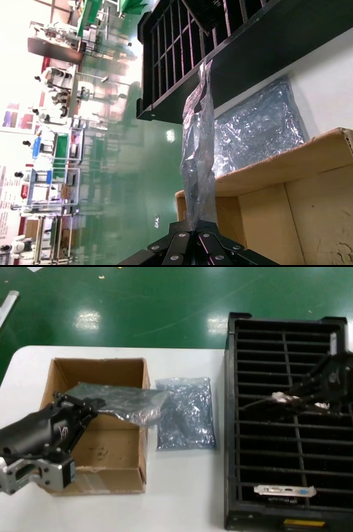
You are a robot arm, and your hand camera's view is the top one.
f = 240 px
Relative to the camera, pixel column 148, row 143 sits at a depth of 3.09 meters.
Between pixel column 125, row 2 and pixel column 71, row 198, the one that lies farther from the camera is pixel column 71, row 198.
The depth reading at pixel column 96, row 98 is 5.94 meters.
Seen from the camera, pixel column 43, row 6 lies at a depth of 7.08 meters.
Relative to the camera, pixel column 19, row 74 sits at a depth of 6.78 meters.
